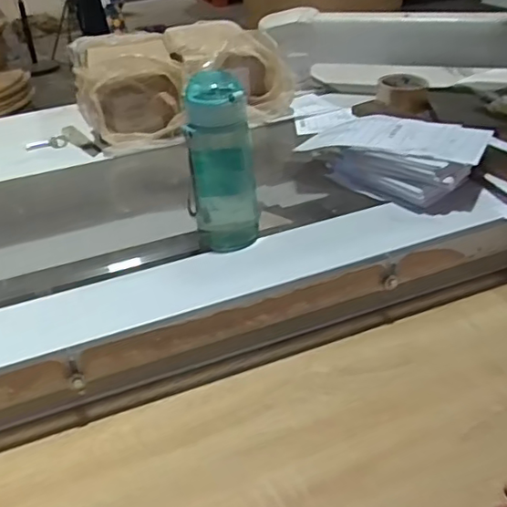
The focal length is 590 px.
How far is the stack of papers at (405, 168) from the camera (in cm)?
78.9
